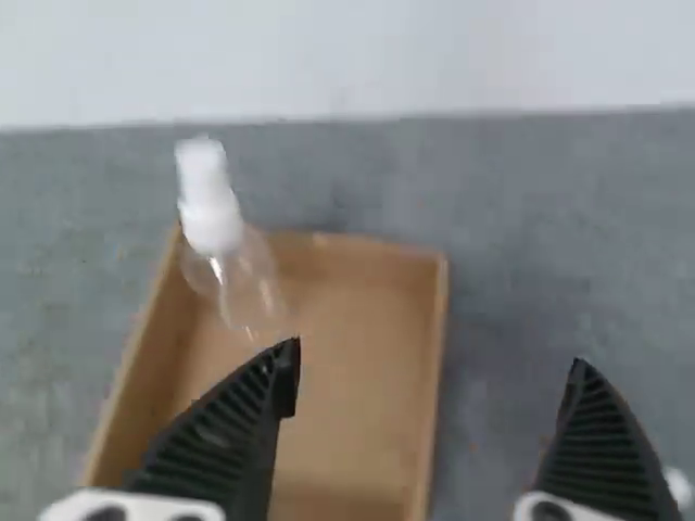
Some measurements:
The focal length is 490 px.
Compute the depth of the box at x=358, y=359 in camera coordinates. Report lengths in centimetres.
35.4
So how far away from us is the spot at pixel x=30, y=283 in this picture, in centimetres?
38.1
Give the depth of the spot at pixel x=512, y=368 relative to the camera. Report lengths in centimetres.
35.3
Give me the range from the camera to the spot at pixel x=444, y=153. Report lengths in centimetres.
46.2
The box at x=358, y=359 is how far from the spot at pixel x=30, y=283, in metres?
0.262
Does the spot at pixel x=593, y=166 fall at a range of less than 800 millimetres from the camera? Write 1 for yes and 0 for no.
1
